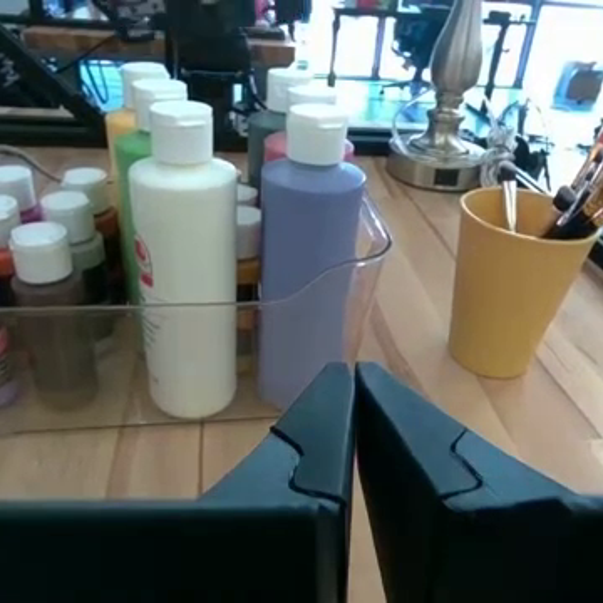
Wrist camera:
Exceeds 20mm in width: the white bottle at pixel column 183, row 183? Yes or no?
Yes
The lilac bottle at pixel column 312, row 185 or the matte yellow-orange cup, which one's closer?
The lilac bottle
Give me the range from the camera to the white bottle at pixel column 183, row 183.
229mm
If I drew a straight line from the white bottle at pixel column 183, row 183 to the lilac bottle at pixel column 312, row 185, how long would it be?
56mm
